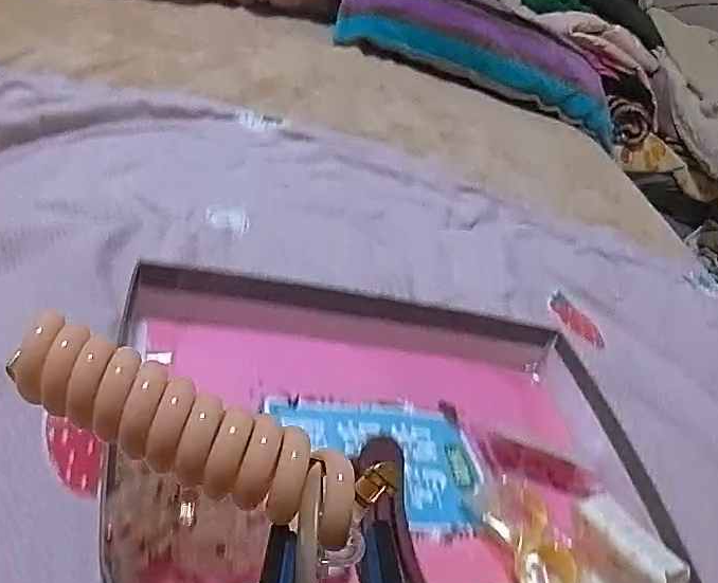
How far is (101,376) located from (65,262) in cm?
29.9

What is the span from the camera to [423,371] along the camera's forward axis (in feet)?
1.409

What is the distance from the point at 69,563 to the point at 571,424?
0.335 m

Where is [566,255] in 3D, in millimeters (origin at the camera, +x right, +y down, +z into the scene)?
(221, -43, 676)

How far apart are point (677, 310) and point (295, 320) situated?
19.00 inches

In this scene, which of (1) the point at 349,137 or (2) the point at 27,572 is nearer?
(2) the point at 27,572

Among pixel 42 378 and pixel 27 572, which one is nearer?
pixel 42 378

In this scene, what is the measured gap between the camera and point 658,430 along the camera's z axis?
46.2 centimetres

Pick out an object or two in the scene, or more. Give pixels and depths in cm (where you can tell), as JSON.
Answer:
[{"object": "pink-lined tray", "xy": [425, 361], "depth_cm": 44.0}, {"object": "peach coil hair tie", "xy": [169, 420]}]

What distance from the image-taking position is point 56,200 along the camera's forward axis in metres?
0.428

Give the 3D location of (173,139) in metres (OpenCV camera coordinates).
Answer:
(-0.166, -0.142, 0.568)

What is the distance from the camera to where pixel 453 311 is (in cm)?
44.2

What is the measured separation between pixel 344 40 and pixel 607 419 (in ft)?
3.159

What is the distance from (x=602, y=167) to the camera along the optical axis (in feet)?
3.646

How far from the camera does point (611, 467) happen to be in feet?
1.274

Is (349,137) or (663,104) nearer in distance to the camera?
(349,137)

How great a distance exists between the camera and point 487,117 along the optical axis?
1.078 meters

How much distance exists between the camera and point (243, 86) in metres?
0.801
